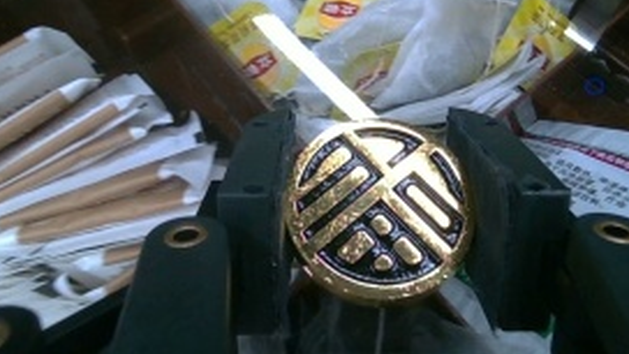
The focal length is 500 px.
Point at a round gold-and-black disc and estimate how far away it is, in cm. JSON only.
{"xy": [378, 214], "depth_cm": 7.6}
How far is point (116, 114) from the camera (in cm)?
15.5
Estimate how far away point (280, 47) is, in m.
0.17
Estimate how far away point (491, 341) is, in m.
0.11
